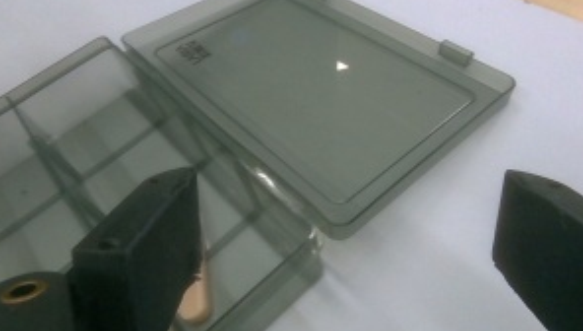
the spot at pixel (392, 199) depth estimate - 8.2 inches.
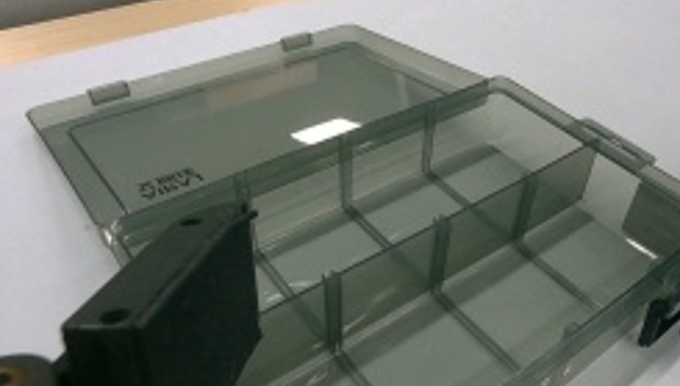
the spot at pixel (87, 381) depth estimate - 2.8 inches.
